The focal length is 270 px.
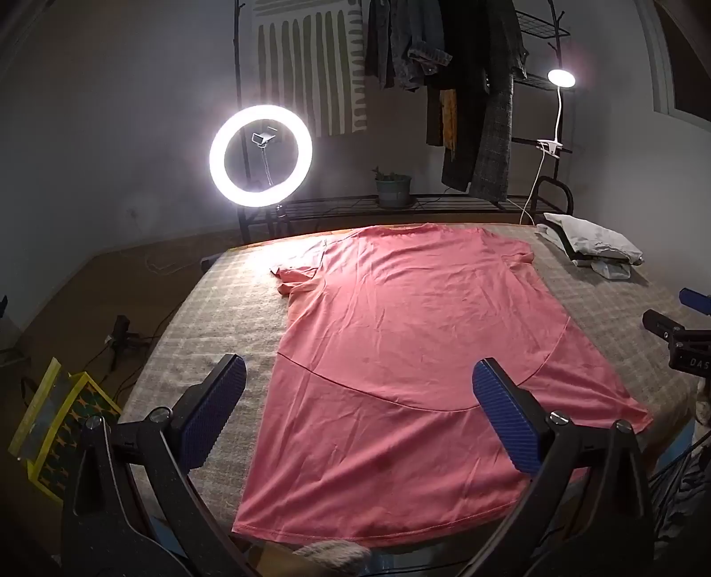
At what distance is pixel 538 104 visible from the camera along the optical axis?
1.056 m

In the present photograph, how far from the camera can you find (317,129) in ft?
2.990

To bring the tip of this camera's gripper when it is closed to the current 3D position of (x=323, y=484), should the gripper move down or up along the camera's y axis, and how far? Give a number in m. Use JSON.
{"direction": "down", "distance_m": 0.155}

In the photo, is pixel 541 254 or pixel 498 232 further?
pixel 498 232

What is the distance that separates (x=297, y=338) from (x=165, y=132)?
1639 millimetres

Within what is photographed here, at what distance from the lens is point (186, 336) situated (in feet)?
1.324

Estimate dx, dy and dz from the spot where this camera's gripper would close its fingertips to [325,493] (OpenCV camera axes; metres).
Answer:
(-0.027, 0.161, 0.063)

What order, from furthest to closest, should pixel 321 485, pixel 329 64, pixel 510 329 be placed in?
pixel 329 64
pixel 510 329
pixel 321 485

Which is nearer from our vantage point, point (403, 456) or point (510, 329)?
point (403, 456)

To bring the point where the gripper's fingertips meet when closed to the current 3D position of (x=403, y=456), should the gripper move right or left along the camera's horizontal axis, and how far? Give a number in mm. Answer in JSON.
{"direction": "right", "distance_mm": 46}

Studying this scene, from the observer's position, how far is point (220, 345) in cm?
37.9

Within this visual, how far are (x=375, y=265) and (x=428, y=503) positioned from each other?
40.4 centimetres

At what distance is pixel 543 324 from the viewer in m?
0.336

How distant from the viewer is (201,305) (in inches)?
18.94

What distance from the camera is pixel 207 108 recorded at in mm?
1094

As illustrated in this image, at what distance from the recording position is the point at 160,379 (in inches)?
12.71

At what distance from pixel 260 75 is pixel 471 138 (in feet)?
2.727

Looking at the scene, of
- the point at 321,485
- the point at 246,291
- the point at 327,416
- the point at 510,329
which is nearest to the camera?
the point at 321,485

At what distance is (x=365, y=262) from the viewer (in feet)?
1.712

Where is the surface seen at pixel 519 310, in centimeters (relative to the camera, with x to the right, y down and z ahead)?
(25.4, 4.7, 36.9)

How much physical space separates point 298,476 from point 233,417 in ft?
0.374

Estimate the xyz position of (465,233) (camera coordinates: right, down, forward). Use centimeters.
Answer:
(25.4, -11.1, 59.6)

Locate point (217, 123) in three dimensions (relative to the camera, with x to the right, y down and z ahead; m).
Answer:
(-0.743, -0.843, 1.149)

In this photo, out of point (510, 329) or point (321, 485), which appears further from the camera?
point (510, 329)

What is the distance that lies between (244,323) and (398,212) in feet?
2.602

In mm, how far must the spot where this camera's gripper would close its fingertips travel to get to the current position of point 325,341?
239

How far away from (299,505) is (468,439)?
0.577ft
